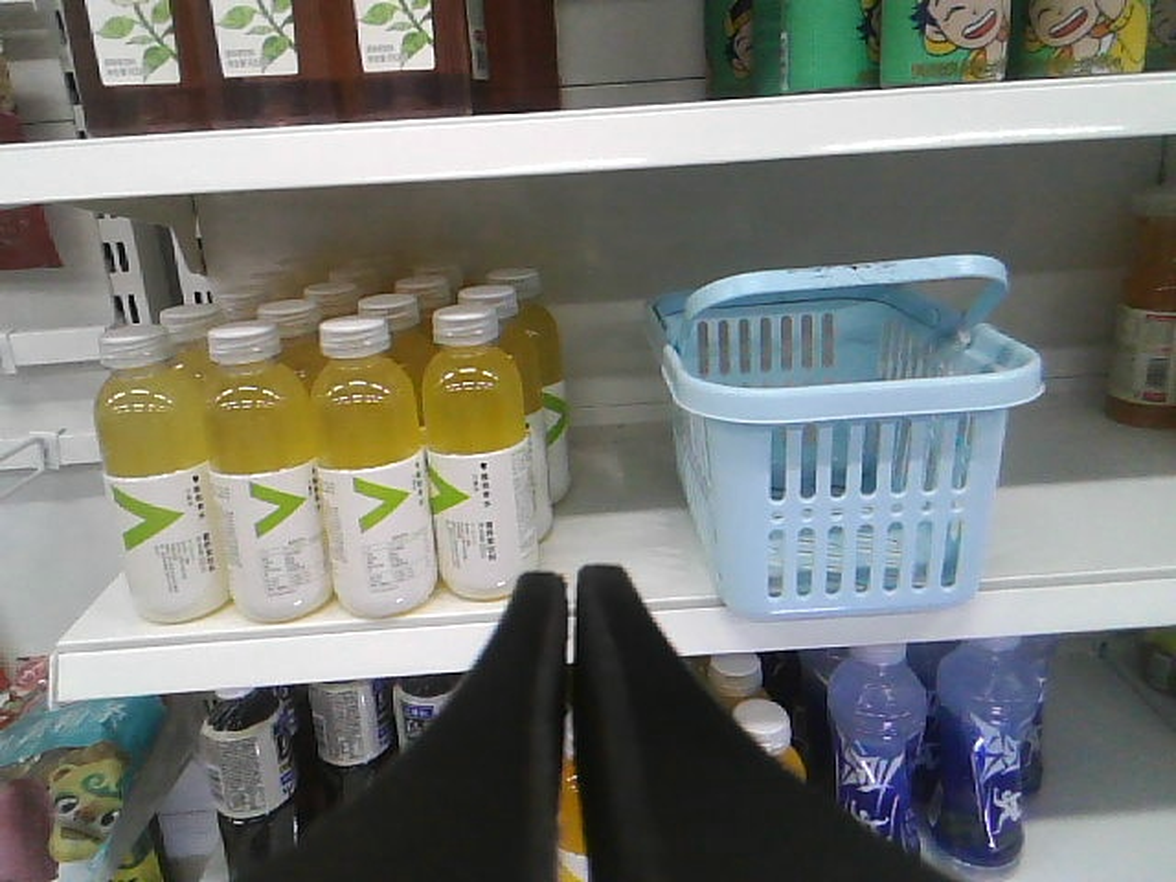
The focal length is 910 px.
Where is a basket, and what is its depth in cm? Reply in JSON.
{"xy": [855, 500], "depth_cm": 50.1}
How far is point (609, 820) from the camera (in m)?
0.08
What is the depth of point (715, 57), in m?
0.71
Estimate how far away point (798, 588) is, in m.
0.53
